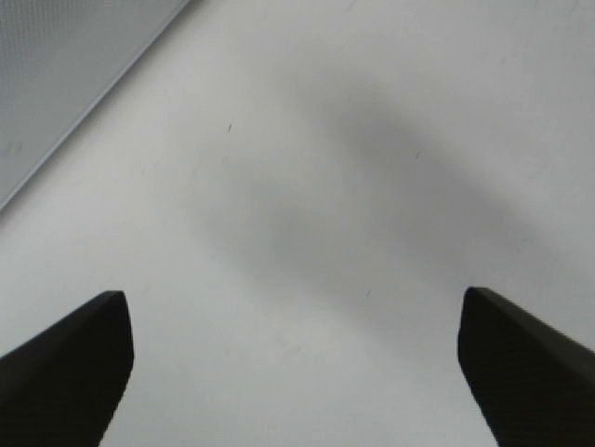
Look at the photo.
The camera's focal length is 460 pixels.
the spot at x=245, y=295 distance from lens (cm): 25.1
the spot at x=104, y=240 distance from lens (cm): 27.1
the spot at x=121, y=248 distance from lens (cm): 26.8
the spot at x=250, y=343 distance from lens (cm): 24.8
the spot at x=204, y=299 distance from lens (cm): 25.5
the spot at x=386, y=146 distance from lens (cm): 24.6
